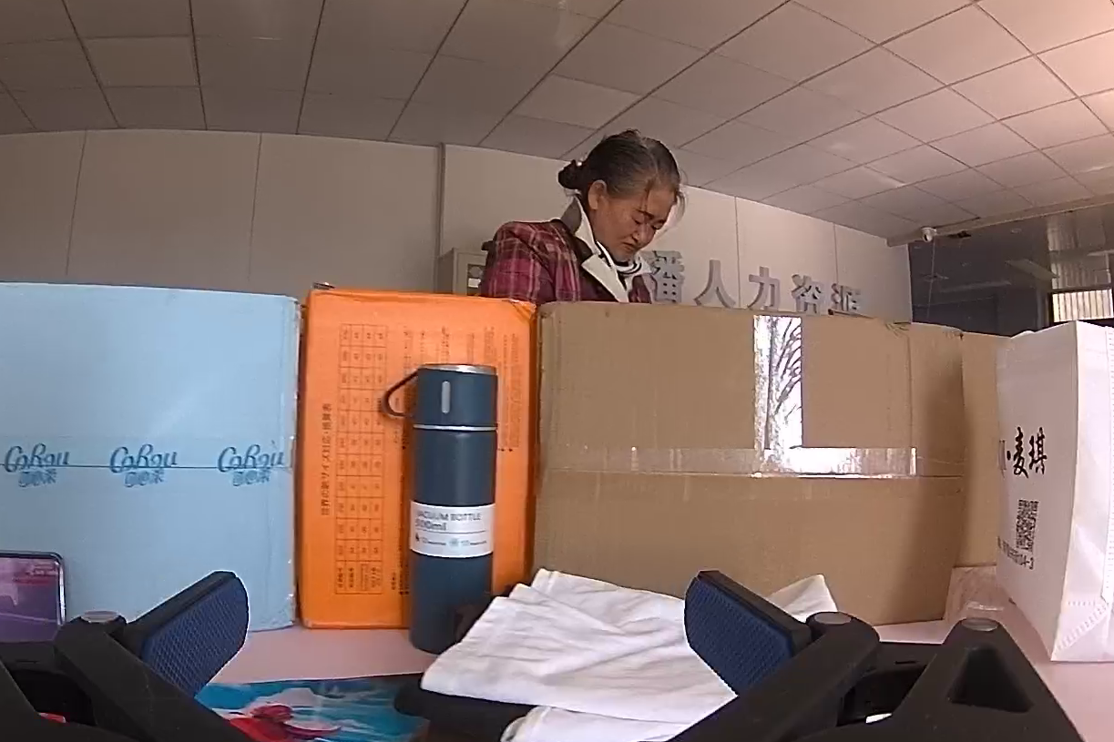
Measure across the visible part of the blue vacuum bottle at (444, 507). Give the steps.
Actual size ≈ 6.4 cm
Edges: (411, 507), (493, 509)
Size in pixels = √((493 - 411)² + (509 - 507)²) = 82 px
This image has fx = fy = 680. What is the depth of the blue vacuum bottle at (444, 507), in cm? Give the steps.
Distance from the camera = focal length × actual size / size in pixels = 680 × 6.4 / 82 = 53.1 cm
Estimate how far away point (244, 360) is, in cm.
53.5
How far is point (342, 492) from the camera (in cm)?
56.8
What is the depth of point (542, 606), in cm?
42.4
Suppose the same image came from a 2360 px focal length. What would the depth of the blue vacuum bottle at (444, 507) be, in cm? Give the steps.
Distance from the camera = focal length × actual size / size in pixels = 2360 × 6.4 / 82 = 184.2 cm
